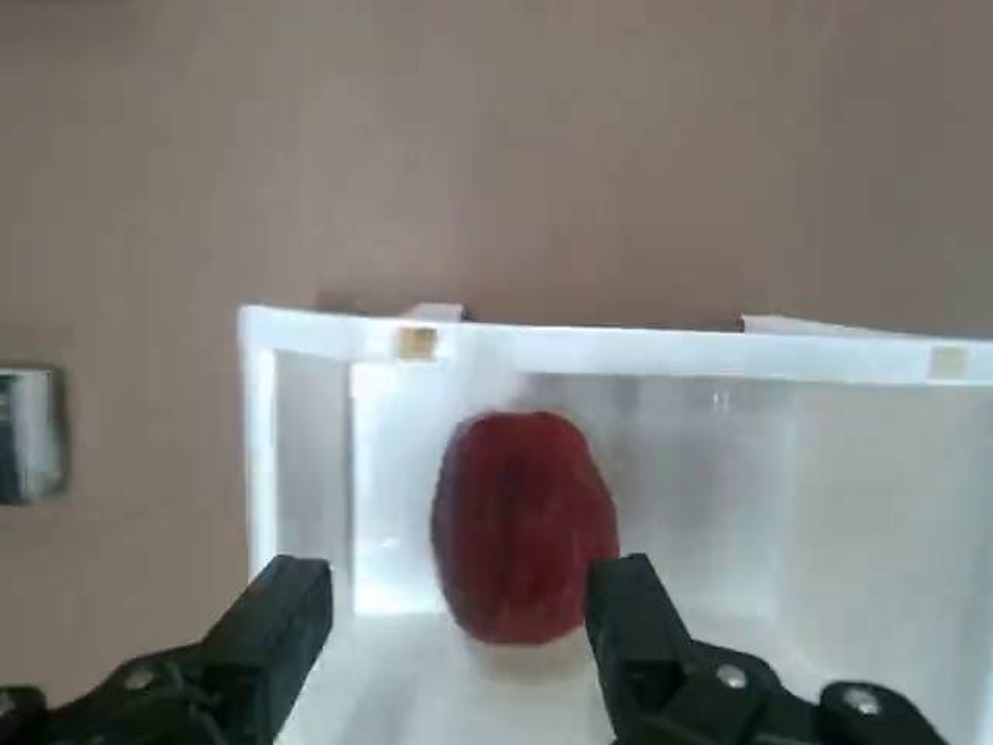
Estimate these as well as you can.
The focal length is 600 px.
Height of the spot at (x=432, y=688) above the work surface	4.8 centimetres
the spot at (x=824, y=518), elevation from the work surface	1.6 centimetres
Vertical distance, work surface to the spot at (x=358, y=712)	6.1 centimetres
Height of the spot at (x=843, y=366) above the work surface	10.9 centimetres
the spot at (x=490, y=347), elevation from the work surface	10.7 centimetres
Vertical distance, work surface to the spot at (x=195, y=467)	0.0 centimetres
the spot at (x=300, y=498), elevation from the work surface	4.2 centimetres
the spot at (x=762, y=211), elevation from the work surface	0.0 centimetres
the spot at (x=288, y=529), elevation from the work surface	5.2 centimetres
